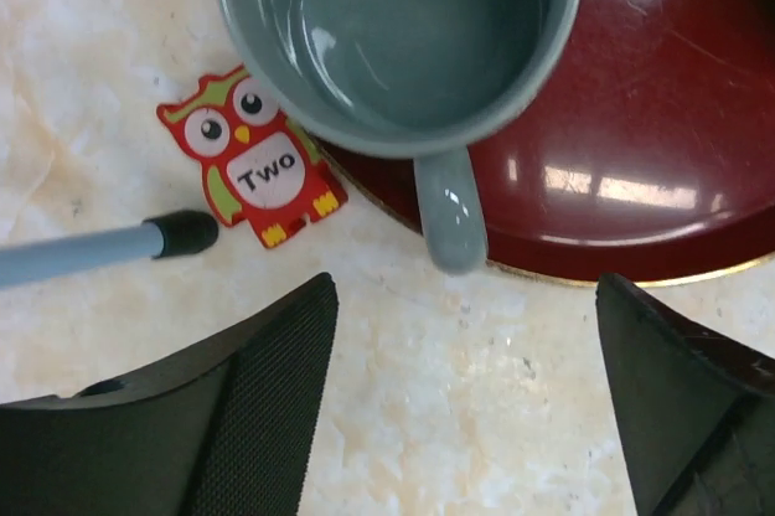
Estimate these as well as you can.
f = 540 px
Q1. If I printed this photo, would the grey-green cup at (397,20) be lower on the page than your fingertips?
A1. no

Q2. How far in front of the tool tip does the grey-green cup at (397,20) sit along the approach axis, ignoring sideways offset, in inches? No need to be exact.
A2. 4 in

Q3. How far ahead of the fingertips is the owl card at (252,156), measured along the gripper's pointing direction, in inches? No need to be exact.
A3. 3 in

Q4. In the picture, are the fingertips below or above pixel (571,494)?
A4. above

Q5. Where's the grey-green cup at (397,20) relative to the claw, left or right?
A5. left

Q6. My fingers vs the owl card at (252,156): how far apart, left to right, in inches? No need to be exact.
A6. left by 3 in

